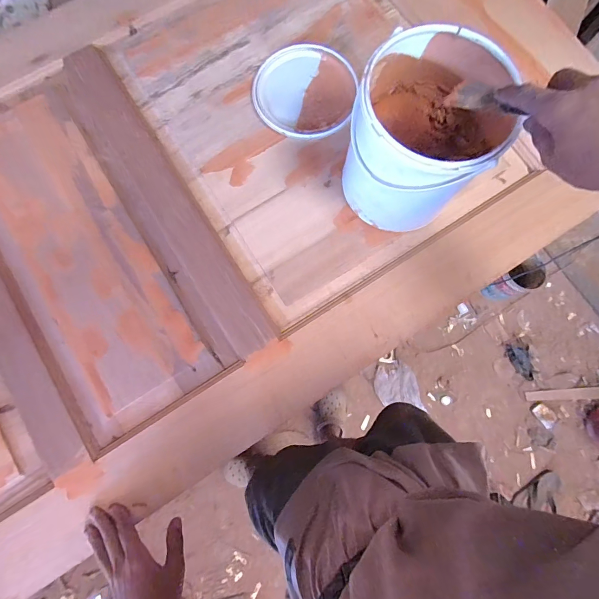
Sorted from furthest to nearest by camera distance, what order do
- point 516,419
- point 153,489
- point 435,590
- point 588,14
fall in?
1. point 516,419
2. point 588,14
3. point 153,489
4. point 435,590

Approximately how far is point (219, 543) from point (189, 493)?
24.2 centimetres

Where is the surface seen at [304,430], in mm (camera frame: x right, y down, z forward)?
(22, 546, 1414)

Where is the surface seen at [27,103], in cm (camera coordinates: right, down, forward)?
(-46.6, -33.5, 57.9)

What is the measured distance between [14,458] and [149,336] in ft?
0.810

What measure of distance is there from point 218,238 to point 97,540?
0.440 m

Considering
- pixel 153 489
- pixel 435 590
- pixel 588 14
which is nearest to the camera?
pixel 435 590

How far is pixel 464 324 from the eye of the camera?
1.480 metres

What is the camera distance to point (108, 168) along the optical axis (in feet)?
1.823

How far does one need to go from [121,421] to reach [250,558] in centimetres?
118.0

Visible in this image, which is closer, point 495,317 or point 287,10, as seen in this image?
point 287,10

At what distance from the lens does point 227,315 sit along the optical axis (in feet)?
1.658

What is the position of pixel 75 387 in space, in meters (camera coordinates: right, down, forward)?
(-0.325, 0.129, 0.493)

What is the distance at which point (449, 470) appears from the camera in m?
0.489

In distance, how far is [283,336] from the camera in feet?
1.635

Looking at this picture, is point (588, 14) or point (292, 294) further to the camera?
point (588, 14)

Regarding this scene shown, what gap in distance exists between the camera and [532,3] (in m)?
0.599

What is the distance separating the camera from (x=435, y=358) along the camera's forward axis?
1.446 meters

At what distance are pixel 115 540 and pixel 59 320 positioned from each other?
314 mm

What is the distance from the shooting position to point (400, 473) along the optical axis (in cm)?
50.0

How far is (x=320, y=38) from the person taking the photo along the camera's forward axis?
1.991 feet

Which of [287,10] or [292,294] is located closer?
[292,294]

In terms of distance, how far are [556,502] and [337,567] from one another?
1.461m
